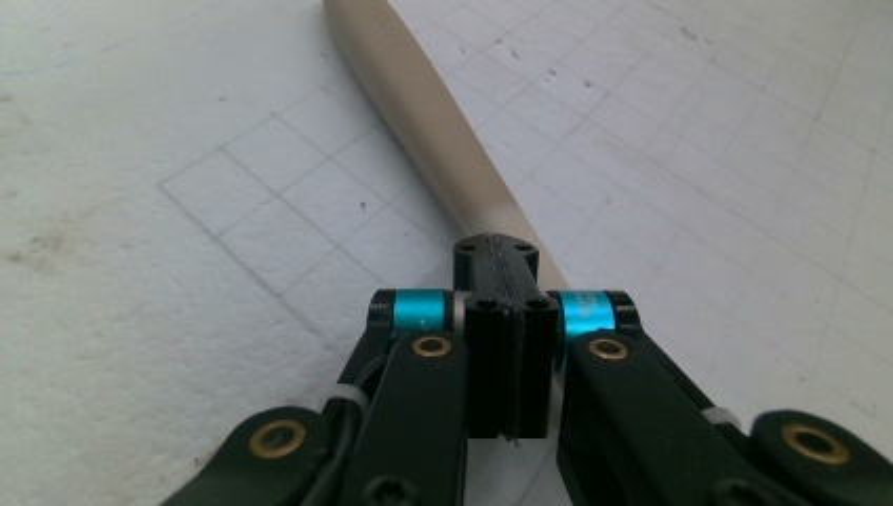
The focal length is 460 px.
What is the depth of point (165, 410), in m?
0.095
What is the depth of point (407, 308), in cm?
7.9
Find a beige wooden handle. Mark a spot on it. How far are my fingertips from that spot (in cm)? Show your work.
Where the fingertips would meet: pixel (485, 283), depth ~ 11.4 cm
Beige wooden handle: pixel (388, 62), depth ~ 14.4 cm
Forward = object depth - fingertip depth = 14.4 - 11.4 = 3.0 cm
Right of the fingertips ~ -2.8 cm
Down from the fingertips ~ -6.8 cm
Straight-line distance = sqrt(forward**2 + right**2 + down**2) = sqrt(3.0**2 + (-2.8)**2 + (-6.8)**2) = 7.9 cm
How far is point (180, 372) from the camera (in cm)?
9.9
